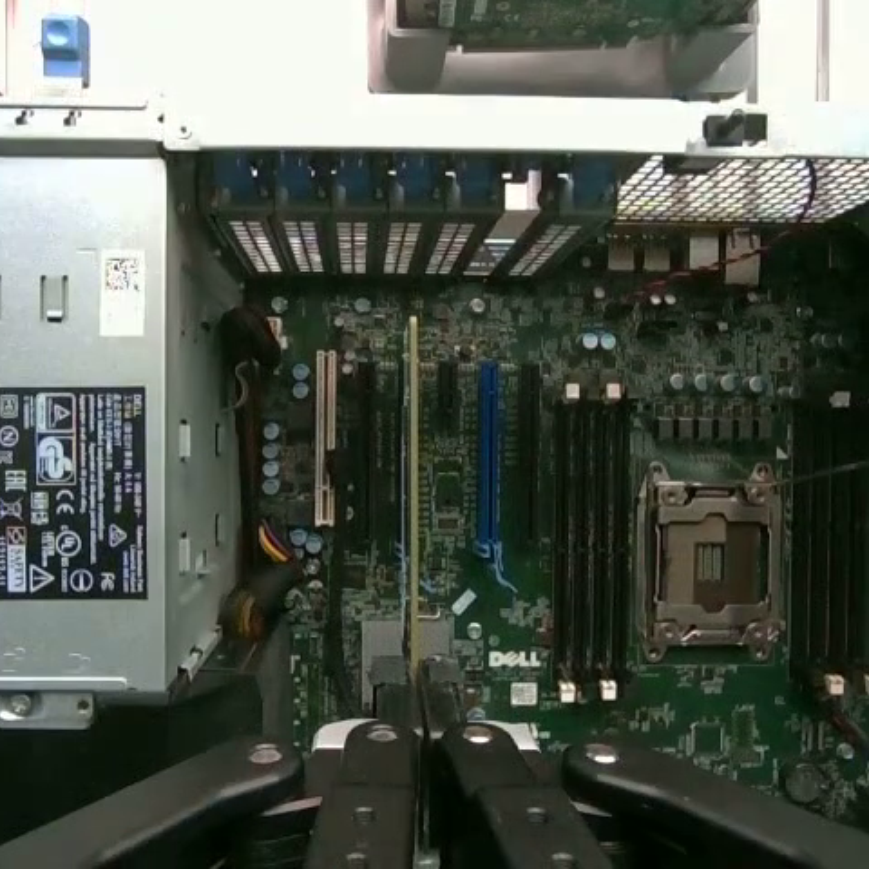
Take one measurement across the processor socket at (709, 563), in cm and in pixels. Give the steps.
Physical size ~ 8.2 cm
Edges: (709, 484), (709, 645)
Size in pixels = 645 - 484 = 161 px
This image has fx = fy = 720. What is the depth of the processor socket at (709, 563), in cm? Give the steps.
Distance = focal length * physical size / size in pixels = 720 * 8.2 / 161 = 36.7 cm
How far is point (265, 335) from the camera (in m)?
0.29
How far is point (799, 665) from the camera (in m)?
0.36
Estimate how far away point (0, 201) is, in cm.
21.2
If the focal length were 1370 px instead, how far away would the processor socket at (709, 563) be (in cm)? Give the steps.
Distance = focal length * physical size / size in pixels = 1370 * 8.2 / 161 = 69.8 cm
